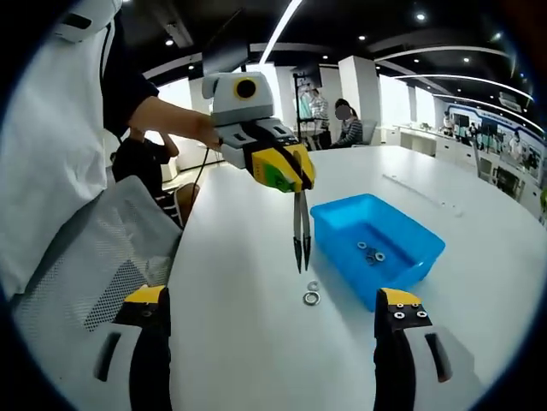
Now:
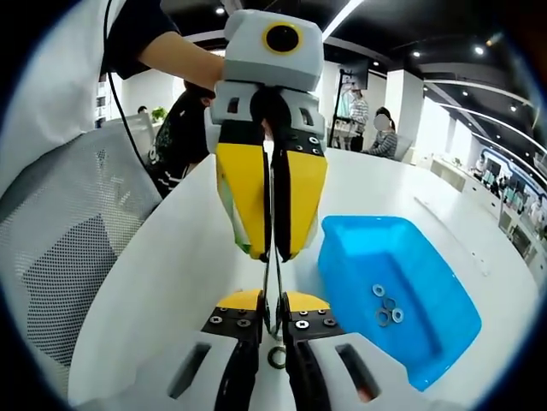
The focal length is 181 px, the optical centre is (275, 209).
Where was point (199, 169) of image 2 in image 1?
[200, 199]
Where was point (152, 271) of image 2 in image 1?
[202, 279]
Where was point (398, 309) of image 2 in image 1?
[379, 252]
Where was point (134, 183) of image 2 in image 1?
[156, 222]
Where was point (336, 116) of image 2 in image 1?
[299, 119]
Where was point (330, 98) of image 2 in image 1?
[290, 104]
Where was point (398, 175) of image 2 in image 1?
[366, 158]
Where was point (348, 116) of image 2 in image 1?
[310, 116]
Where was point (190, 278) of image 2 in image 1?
[233, 273]
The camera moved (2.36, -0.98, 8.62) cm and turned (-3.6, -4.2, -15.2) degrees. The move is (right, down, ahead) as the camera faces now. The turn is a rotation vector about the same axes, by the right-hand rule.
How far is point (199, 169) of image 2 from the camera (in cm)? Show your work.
In image 1: (200, 199)
Lens distortion: too large to triangulate
Estimated depth ≈ 40.4 cm
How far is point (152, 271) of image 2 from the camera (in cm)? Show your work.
In image 1: (202, 279)
Lens distortion: too large to triangulate
Estimated depth ≈ 14.7 cm
